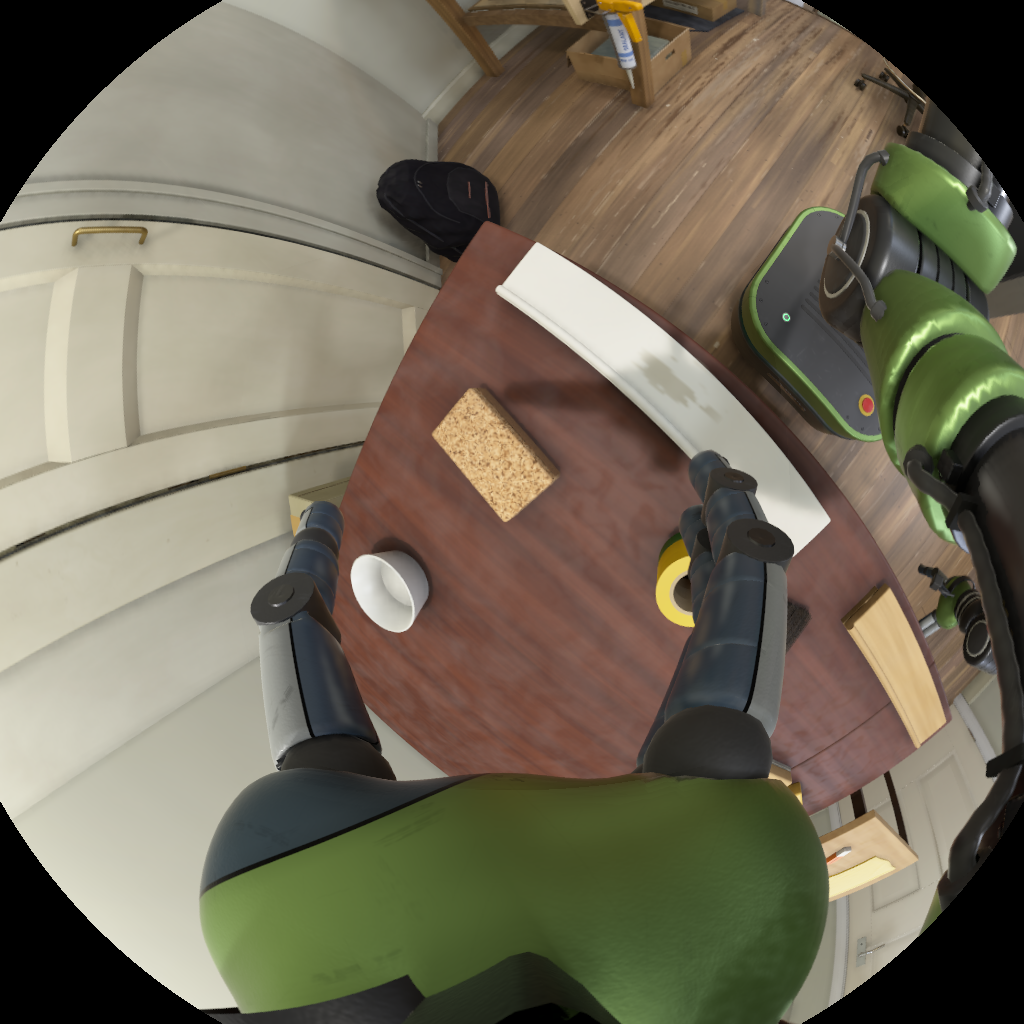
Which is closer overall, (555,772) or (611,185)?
(555,772)

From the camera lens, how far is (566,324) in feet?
0.836

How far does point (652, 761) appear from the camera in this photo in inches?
1.44

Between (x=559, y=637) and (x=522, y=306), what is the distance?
327 millimetres

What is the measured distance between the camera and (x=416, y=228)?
29.65 inches

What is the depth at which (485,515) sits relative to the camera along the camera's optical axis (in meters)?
0.358

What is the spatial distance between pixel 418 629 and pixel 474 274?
433 mm

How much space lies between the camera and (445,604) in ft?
1.371

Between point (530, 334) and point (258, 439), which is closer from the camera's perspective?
point (530, 334)

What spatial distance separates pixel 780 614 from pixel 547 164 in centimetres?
138.0

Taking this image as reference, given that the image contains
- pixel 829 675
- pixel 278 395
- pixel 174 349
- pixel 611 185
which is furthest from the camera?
pixel 611 185

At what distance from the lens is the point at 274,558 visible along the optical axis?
62.1 cm

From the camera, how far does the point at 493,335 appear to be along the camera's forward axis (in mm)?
301

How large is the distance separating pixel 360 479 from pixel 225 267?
55.9 cm

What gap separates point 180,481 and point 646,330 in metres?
0.697

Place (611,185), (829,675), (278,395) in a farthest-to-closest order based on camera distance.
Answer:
(611,185) → (278,395) → (829,675)

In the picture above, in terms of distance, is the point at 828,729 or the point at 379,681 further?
the point at 379,681

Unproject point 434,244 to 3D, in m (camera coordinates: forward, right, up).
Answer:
(0.826, -0.230, 0.794)

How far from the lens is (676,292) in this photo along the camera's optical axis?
787mm

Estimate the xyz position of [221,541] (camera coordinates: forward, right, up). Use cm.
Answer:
(48.1, -51.7, -5.3)

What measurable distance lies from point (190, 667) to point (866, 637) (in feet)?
3.205

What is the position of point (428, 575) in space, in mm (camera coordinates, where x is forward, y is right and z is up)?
(415, -101, -77)

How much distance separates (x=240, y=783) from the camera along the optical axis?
0.358m
